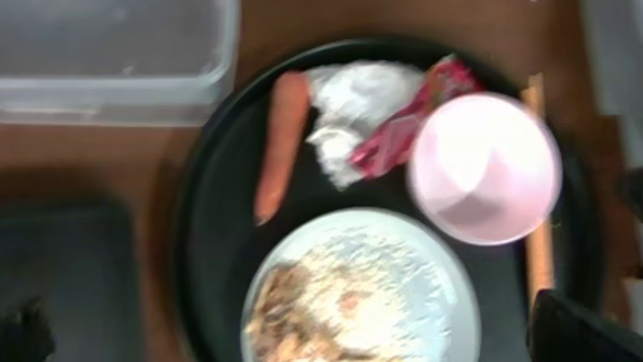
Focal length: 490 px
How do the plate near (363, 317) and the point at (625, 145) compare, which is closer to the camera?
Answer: the plate near (363, 317)
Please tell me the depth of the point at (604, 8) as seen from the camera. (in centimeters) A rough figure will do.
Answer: 46 centimeters
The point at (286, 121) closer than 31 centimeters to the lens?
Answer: no
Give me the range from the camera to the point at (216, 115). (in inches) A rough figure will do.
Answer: 16 inches
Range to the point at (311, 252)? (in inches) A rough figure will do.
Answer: 16 inches
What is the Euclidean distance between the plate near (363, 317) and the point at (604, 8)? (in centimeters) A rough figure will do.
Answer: 36 centimeters
